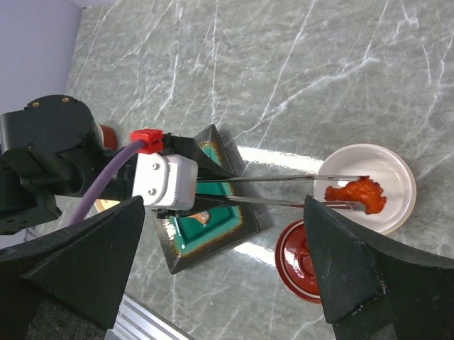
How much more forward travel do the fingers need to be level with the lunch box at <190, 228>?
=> 16.5 centimeters
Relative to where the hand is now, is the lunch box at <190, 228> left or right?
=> Left
